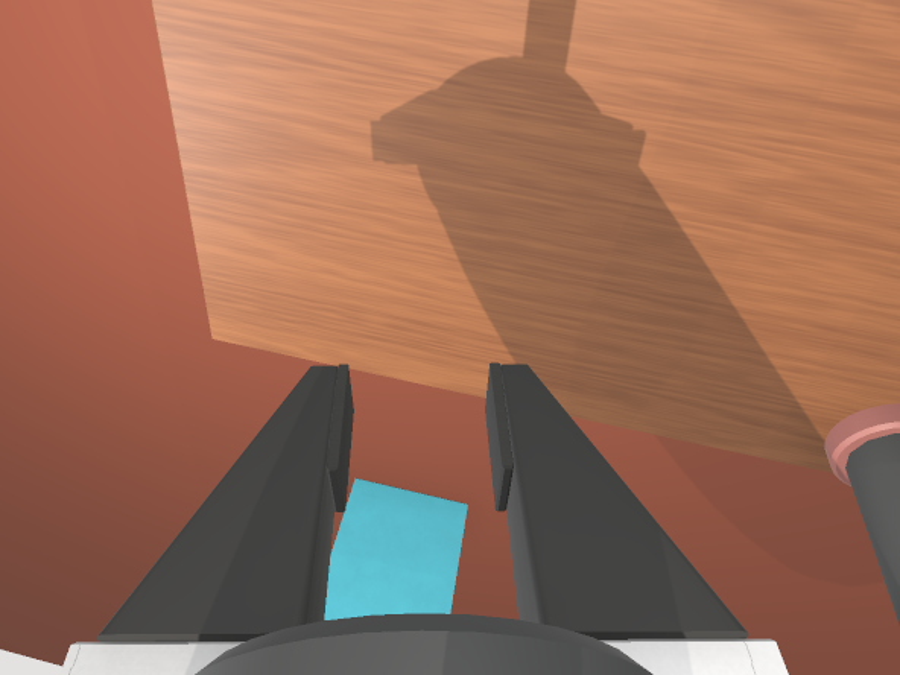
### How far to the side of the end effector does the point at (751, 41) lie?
Right 7.0 inches

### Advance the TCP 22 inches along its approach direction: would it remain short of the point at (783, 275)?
Nope

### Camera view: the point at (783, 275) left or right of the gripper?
Right

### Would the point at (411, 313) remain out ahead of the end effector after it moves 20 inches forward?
Nope

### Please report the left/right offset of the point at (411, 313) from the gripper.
Left 0.1 inches

